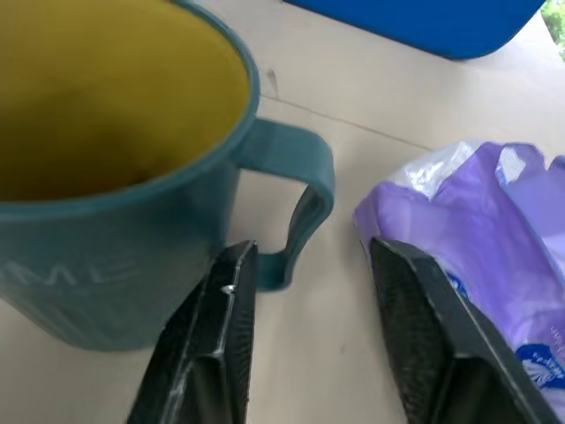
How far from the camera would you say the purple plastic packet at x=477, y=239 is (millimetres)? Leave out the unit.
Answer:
146
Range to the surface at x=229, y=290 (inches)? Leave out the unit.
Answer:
2.7
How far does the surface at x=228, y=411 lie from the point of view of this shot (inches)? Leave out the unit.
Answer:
2.5
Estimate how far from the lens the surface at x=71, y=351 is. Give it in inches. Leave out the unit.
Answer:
4.2
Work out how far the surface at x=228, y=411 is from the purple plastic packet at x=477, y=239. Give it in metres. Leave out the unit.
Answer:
0.128
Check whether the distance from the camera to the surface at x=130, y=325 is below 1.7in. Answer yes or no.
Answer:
No.
